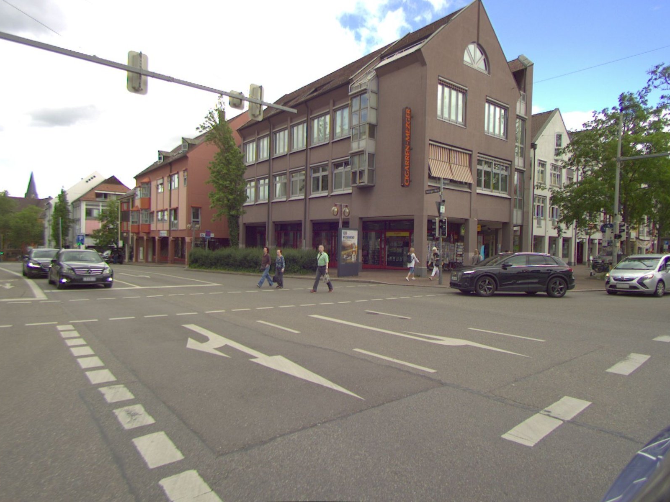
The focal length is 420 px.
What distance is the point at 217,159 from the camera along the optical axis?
30.7 metres

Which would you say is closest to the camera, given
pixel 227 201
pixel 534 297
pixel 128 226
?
pixel 534 297

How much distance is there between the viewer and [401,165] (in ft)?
77.1

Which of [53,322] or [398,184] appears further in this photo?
[398,184]

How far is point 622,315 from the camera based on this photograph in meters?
10.5

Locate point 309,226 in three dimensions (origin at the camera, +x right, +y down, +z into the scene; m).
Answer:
(-1.90, -1.72, 30.36)

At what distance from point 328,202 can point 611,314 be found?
20.1m

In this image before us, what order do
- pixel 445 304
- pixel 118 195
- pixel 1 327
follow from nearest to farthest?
pixel 1 327
pixel 445 304
pixel 118 195

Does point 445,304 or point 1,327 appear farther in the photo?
point 445,304

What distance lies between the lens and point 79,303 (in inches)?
418

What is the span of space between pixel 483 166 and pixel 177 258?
3772 cm

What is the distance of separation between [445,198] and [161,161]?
130ft

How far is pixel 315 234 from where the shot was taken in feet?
112

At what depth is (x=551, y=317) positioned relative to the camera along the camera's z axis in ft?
32.8

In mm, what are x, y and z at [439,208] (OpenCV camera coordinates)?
(4920, -1929, 19785)

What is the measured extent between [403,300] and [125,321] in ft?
25.5

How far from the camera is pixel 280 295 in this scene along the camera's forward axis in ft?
45.4

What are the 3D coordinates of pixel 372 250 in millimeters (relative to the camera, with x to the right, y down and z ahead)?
(2609, -26, 29701)

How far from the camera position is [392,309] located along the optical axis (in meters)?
10.9

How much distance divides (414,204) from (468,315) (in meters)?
13.4

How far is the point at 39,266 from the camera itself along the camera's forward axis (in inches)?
760

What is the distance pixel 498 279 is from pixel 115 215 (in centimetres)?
6686

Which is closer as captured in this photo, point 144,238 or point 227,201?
point 227,201
